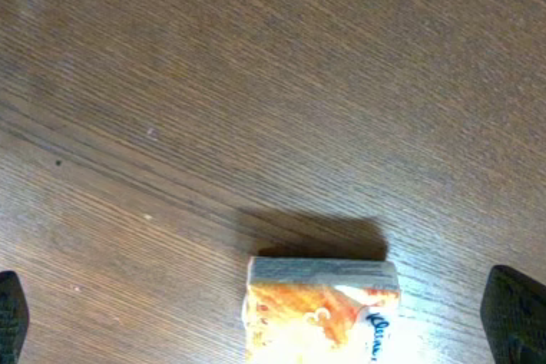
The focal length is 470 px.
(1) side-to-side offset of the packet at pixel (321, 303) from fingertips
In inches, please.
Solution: Right by 1.2 inches.
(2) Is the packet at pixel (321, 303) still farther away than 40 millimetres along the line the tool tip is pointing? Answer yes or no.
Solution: Yes.
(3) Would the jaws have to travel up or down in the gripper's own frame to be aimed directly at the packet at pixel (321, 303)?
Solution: Down.
